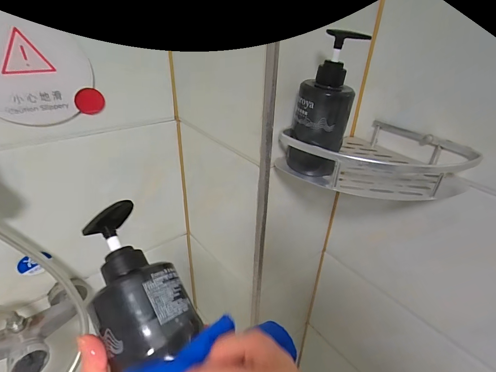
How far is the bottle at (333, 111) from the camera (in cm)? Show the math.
Edges: (343, 29), (303, 175)
Real size ≈ 19.4 cm
Apparent size = sqrt((343 - 303)^2 + (175 - 29)^2) = 151 px
Focal length ≈ 280 px
Distance from the camera = focal length * real size / apparent size = 280 * 19.4 / 151 = 36.0 cm
